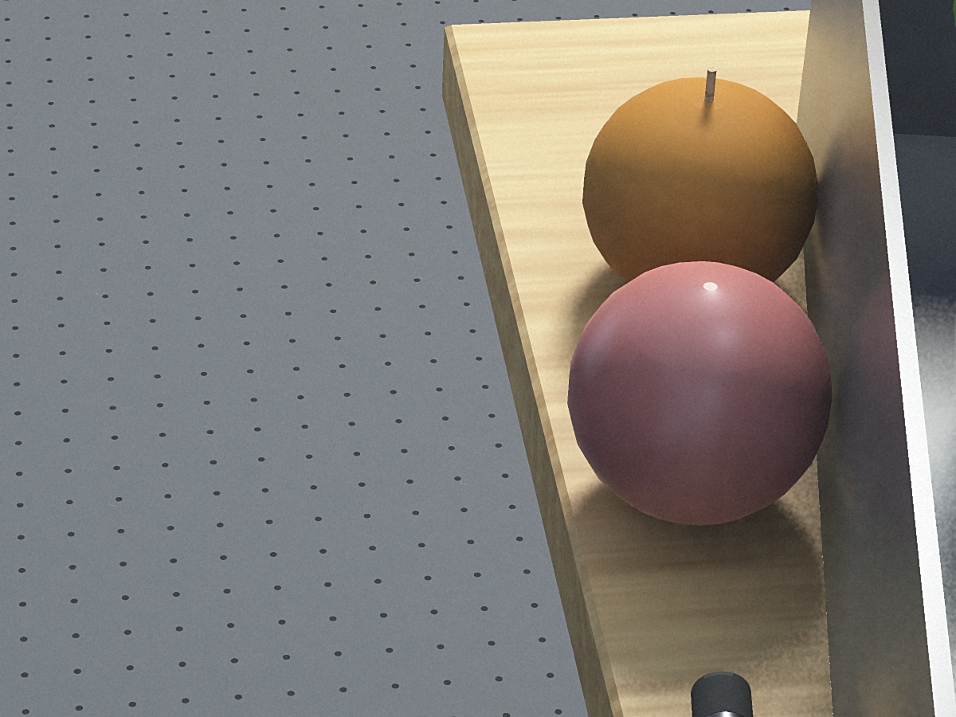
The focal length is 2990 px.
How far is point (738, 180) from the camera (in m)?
0.803
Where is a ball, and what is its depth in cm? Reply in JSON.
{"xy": [699, 393], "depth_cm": 72.4}
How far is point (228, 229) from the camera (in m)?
2.061
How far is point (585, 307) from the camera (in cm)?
84.0
